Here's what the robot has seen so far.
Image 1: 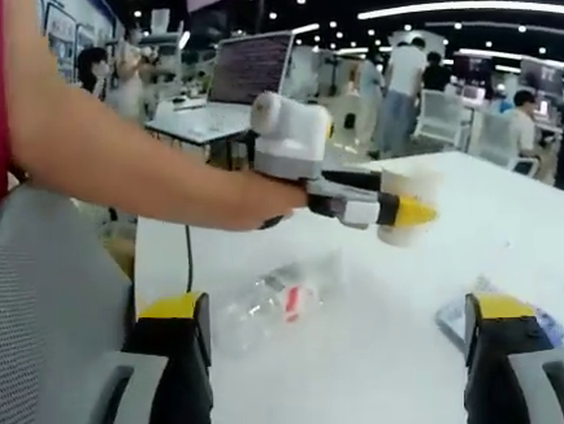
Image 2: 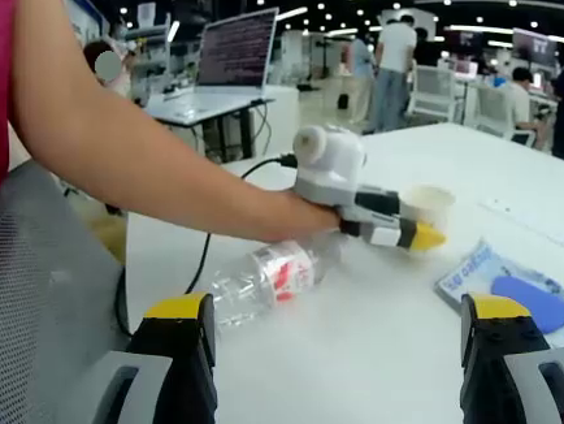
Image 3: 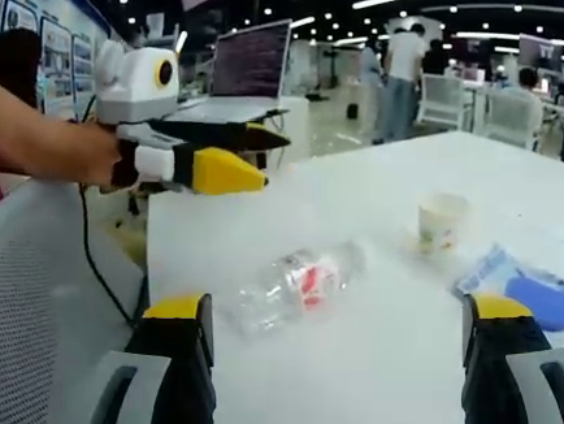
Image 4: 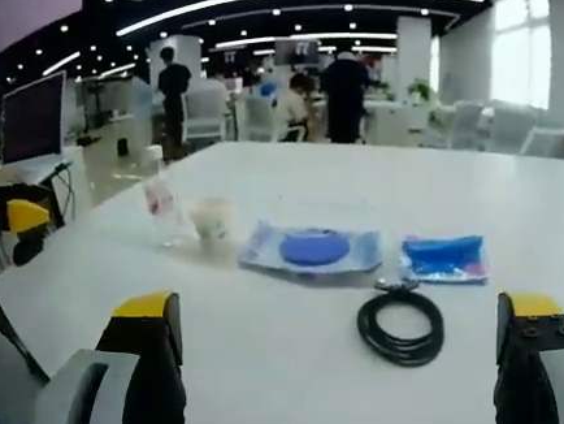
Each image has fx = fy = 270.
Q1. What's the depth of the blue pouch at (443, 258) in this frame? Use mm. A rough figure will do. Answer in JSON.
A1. {"answer_mm": 352}

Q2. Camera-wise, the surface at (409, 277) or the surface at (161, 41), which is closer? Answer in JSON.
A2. {"answer": "surface at (409, 277)"}

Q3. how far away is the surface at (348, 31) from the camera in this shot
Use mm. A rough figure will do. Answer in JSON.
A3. {"answer_mm": 4696}

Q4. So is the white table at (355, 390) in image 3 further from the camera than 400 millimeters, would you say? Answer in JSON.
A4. {"answer": false}

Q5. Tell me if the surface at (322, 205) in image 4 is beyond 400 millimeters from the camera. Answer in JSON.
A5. {"answer": true}

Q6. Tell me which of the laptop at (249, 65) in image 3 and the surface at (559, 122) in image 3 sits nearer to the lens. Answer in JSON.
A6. {"answer": "laptop at (249, 65) in image 3"}

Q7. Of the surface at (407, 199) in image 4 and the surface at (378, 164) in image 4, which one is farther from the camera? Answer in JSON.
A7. {"answer": "surface at (378, 164) in image 4"}

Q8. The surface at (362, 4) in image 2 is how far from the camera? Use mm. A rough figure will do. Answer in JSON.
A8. {"answer_mm": 4103}

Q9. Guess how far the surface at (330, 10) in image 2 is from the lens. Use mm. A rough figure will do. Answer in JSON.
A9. {"answer_mm": 4273}

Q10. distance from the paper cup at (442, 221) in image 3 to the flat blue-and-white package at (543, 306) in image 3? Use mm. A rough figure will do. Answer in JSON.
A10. {"answer_mm": 167}

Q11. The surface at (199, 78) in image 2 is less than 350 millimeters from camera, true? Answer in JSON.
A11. {"answer": false}

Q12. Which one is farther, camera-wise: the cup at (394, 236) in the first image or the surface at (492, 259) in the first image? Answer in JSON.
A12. {"answer": "surface at (492, 259) in the first image"}

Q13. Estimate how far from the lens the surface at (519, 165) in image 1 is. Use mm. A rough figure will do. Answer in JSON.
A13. {"answer_mm": 1697}

